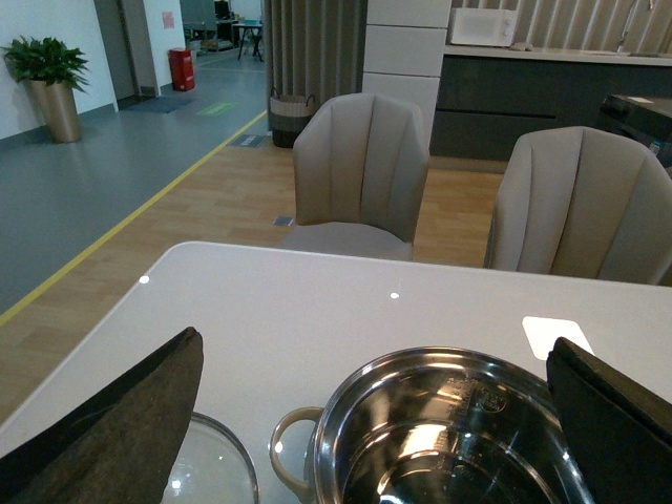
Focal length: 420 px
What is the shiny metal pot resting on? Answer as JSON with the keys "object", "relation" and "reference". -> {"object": "metal pot", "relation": "on", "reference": "white table"}
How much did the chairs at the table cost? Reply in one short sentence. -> The photo can't tell me what the chairs cost.
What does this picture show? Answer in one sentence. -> A robot's or hand-held gripper's view of a white table with household items on it, with upholstered chairs behind it and an open indoor space beyond.
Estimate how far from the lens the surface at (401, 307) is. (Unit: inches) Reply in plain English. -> It's about 27.3 inches away.
